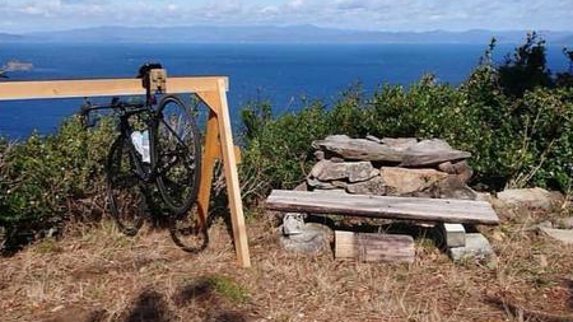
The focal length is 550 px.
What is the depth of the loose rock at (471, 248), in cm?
458.2
